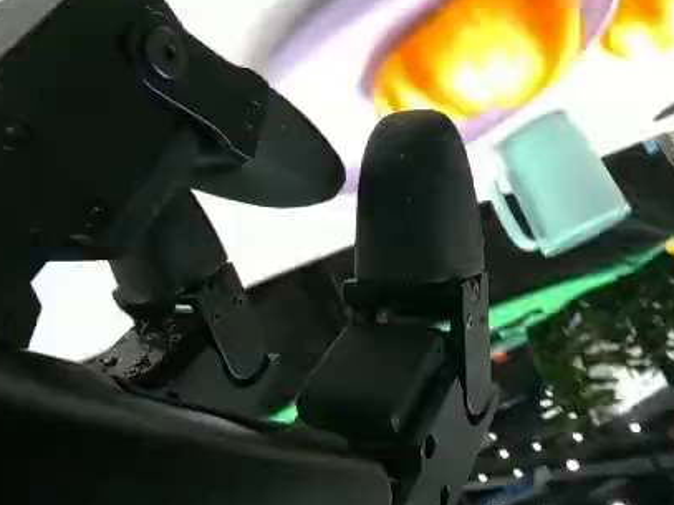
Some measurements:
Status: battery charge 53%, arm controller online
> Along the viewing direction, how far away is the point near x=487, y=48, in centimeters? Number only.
27.1
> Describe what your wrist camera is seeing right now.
Black robotic fingers fill much of the view, with a pale mint-green mug with a handle just beyond them. Behind is a bright white area with glowing orange and purple shapes, and the lower right is darker, with green foliage and small points of light. The whole scene appears tilted.
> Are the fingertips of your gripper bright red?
No, they're black.
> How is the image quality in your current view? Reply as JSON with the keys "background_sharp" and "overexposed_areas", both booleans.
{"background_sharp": false, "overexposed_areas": true}
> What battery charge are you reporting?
My battery charge is at 53%.
